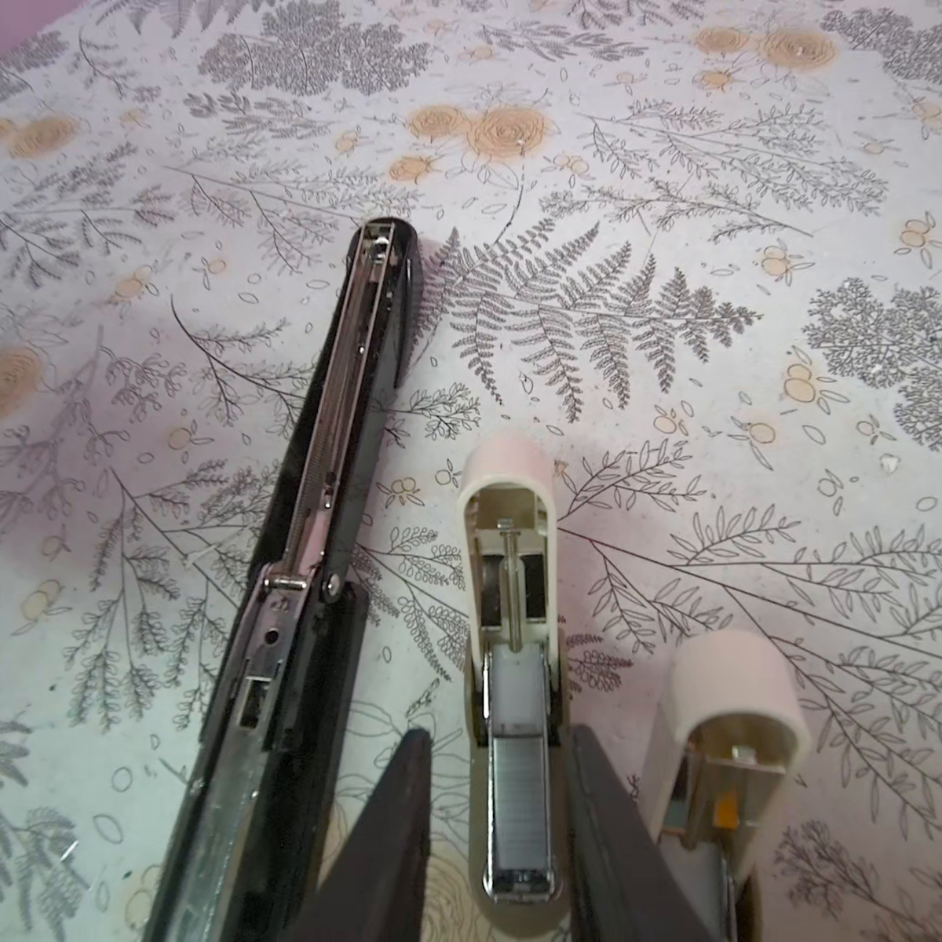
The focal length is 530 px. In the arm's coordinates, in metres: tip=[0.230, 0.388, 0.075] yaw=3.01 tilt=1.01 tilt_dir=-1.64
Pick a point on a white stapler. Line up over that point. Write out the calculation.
White stapler: pixel (511, 571)
Spot straight below the gripper: (507, 770)
Error right in the picture ≈ 0.004 m
Error up in the picture ≈ 0.038 m
Picture right, in the arm's axes = (cos(yaw), sin(yaw)) = (cos(3.01), sin(3.01)) = (-0.991, 0.131)
Picture up, in the arm's axes = (-sin(yaw), cos(yaw)) = (-0.131, -0.991)
Move = error right × picture right + error up × picture up = 0.004 × (-0.991, 0.131) + 0.038 × (-0.131, -0.991) = (-0.009, -0.037) m
Goal = tip + move = (0.230, 0.388) + (-0.009, -0.037) = (0.221, 0.351) m
Distance to move = √((-0.009)² + (-0.037)²) = 0.038 m
Lined up already (within 0.02 m)? 0.038 ≥ 0.02, so no
